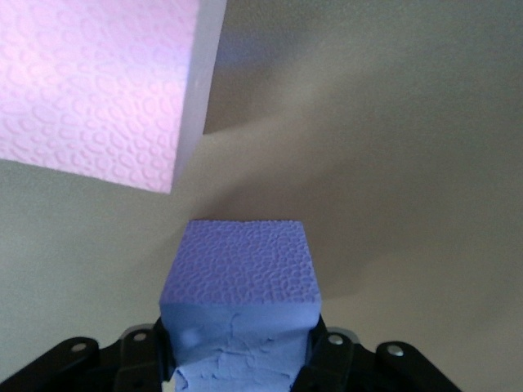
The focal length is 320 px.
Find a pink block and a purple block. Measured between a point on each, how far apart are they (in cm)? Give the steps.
Pink block: at (95, 82), depth ≈ 7.5 cm
Purple block: at (240, 301), depth ≈ 11.6 cm
Difference in the image plane ≈ 7.3 cm
Depth difference = 11.6 - 7.5 = 4.1 cm
Distance = √(difference in the image plane² + depth difference²) = √(7.3² + 4.1²) = 8.4 cm
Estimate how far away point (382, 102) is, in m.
0.141
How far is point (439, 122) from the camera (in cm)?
14.7
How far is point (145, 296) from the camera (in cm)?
18.4
